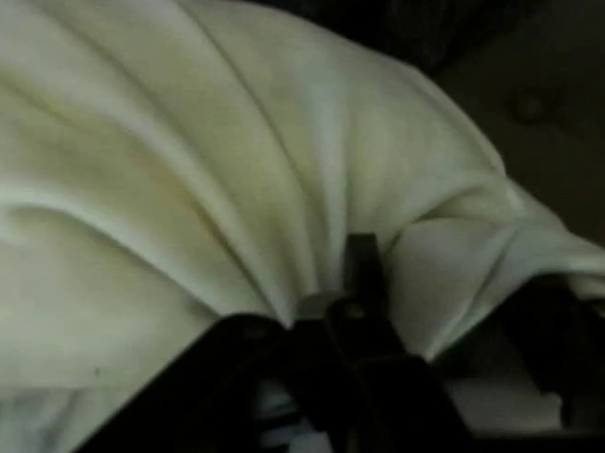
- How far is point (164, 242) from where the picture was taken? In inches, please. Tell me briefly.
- That's 6.0 inches.
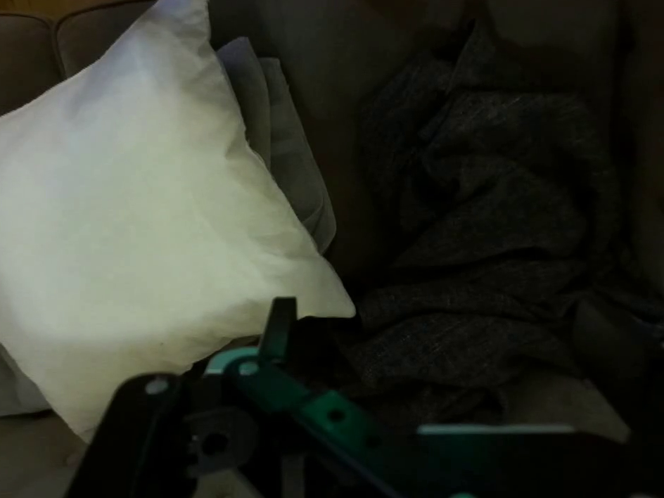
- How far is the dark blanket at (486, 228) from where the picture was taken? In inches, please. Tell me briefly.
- That's 27.1 inches.
